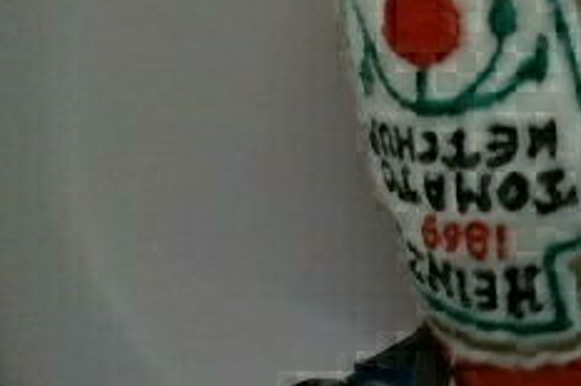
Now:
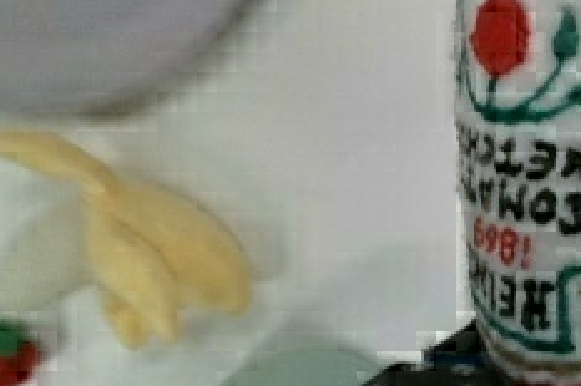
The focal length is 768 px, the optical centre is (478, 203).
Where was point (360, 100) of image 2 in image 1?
out of view
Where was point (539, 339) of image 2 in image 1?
moved
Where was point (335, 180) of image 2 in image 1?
out of view
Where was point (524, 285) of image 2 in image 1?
moved
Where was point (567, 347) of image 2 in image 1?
moved
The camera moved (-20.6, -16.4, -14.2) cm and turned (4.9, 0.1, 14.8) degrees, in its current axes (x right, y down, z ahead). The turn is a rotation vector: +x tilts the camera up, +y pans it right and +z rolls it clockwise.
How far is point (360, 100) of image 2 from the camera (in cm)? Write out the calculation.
Same point in image 1: out of view, so can't triangulate
Depth ≈ 34.4 cm
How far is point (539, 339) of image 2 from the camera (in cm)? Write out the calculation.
Same point in image 1: it moved, so can't triangulate
Depth ≈ 12.5 cm
